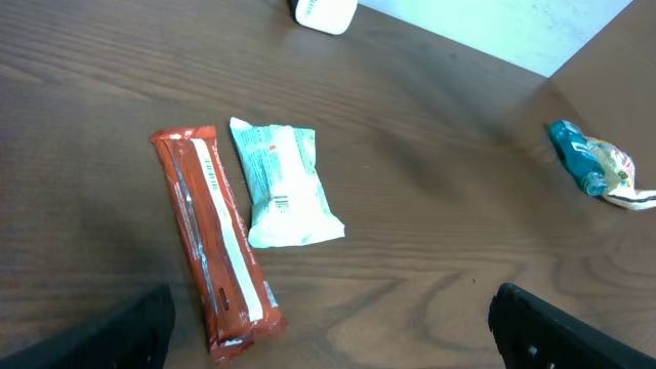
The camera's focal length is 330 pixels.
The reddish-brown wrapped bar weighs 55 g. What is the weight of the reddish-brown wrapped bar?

55 g

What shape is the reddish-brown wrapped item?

A long, narrow rectangle

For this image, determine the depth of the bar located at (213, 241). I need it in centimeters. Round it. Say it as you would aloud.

twenty-three centimetres

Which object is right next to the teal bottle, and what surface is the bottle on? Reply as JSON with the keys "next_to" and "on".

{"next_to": "crinkled, colorful wrapper", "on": "brown wood-grain surface"}

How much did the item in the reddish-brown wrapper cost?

Can't tell from the photo

